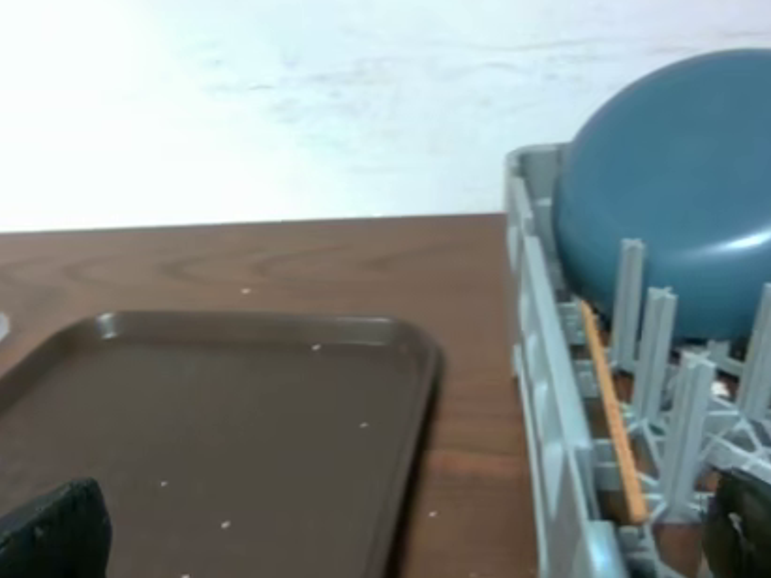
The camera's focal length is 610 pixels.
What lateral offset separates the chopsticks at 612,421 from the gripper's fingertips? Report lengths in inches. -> About 4.3 in to the right, I think.
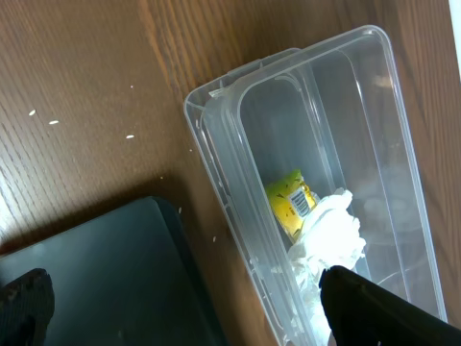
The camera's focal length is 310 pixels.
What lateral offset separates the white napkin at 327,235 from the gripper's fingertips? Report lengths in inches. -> About 5.6 in to the right, I think.
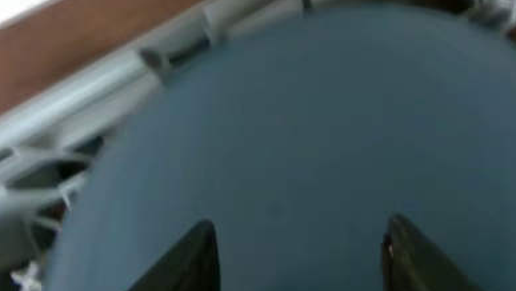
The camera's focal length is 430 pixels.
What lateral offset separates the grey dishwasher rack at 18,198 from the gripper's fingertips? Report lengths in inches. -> About 5.5 in to the left, I think.
